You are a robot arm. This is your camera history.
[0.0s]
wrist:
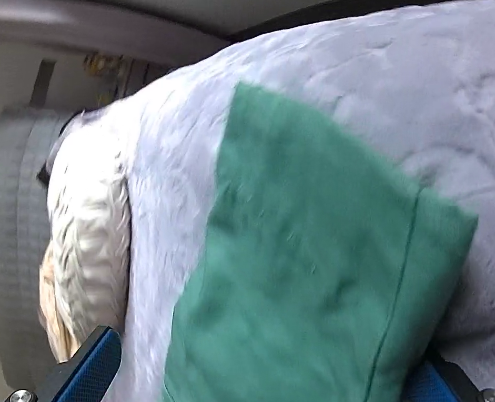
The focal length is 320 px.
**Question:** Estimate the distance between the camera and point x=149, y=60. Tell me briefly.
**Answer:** Around 1315 mm.

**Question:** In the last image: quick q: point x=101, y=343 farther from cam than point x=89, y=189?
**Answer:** No.

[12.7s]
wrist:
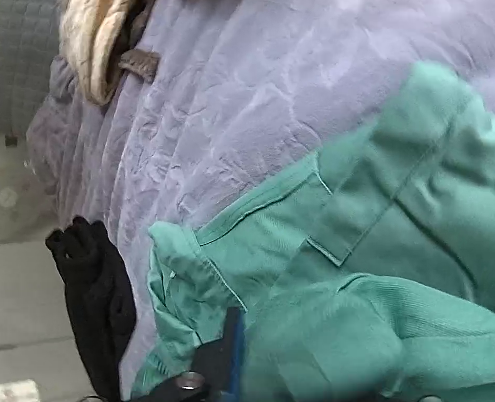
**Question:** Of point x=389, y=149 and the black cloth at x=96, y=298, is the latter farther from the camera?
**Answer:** Yes.

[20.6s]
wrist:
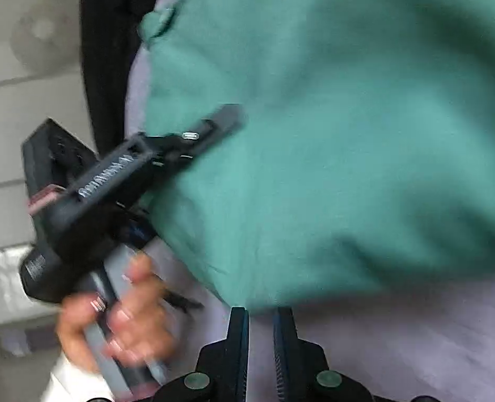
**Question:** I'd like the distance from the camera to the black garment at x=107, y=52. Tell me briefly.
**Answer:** 400 mm.

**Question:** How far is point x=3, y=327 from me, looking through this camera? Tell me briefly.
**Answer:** Somewhere near 1305 mm.

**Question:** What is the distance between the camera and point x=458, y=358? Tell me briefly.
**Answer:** Depth: 89 mm.

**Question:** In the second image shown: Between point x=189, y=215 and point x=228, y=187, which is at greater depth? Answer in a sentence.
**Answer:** That would be point x=189, y=215.

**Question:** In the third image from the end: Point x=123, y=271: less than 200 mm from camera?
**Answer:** No.

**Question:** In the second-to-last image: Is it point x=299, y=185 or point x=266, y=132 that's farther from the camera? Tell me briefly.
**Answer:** Farther: point x=266, y=132

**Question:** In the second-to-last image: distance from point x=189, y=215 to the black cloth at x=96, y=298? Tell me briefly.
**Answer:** Just about 325 mm.

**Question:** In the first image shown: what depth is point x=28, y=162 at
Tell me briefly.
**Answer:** Around 1259 mm.

